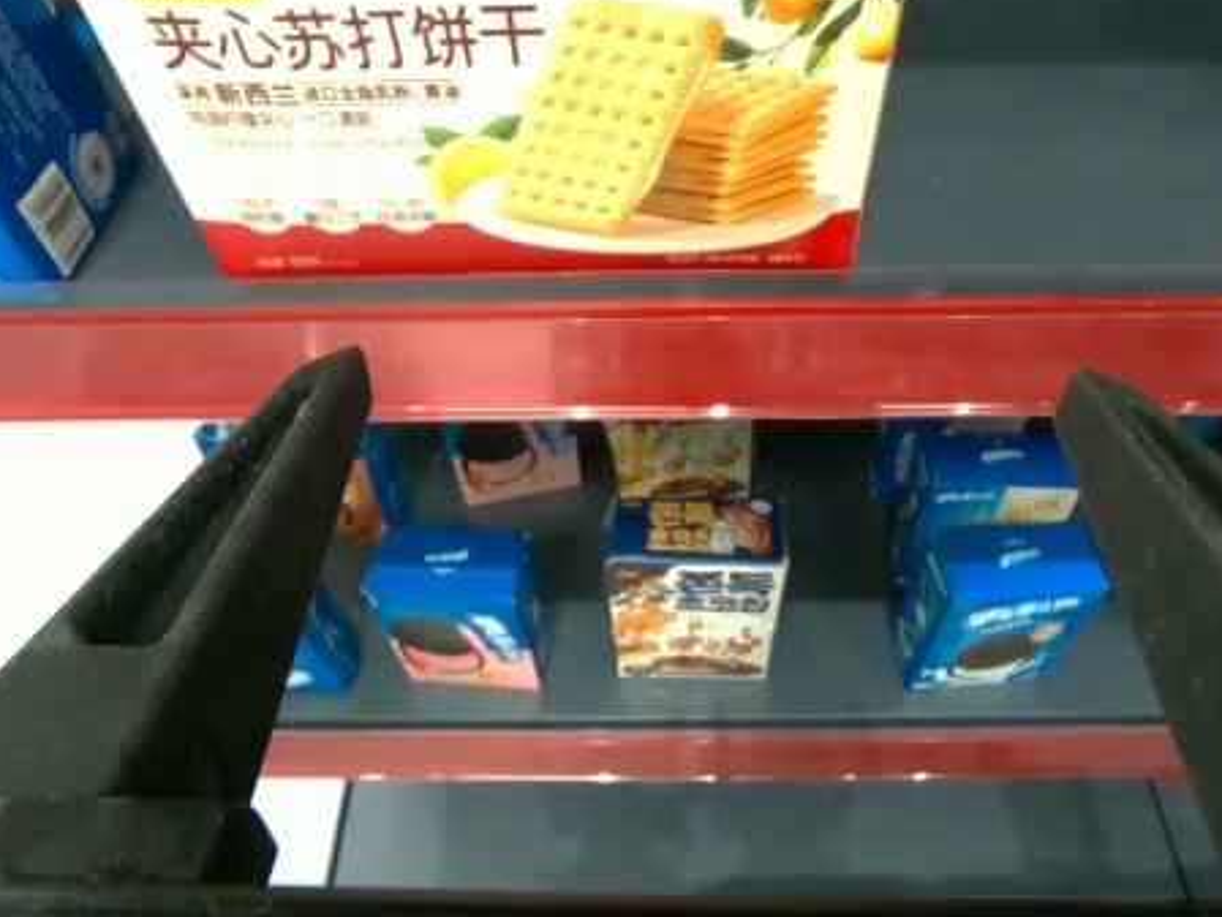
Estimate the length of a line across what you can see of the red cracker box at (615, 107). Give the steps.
Physical size ≈ 20.2 cm
Endpoints: (137, 107), (880, 107)
Size in the image = 880 − 137 = 743 px
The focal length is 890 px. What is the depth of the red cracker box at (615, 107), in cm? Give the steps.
Distance from the camera = focal length × physical size ÷ size in the image = 890 × 20.2 ÷ 743 = 24.2 cm
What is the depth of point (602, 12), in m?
0.221
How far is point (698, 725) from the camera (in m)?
0.616
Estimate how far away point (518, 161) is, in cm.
25.6
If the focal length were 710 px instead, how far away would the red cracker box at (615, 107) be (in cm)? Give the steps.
Distance from the camera = focal length × physical size ÷ size in the image = 710 × 20.2 ÷ 743 = 19.3 cm
